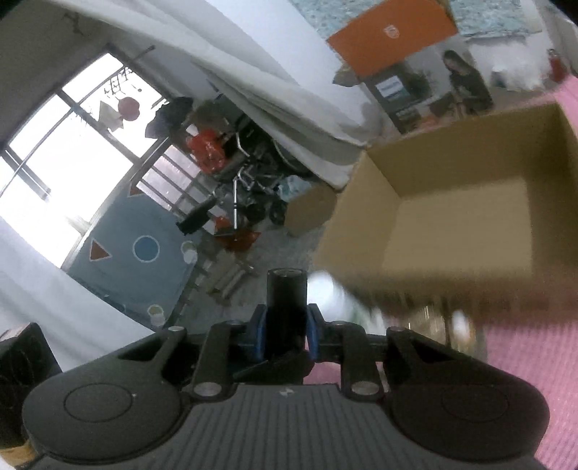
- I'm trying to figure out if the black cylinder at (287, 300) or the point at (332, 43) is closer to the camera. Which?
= black cylinder at (287, 300)
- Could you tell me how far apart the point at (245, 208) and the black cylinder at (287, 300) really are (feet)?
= 6.7
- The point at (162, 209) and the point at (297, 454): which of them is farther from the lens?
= point at (162, 209)
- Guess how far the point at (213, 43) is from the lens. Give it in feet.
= 3.4
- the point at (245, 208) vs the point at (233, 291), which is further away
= point at (245, 208)
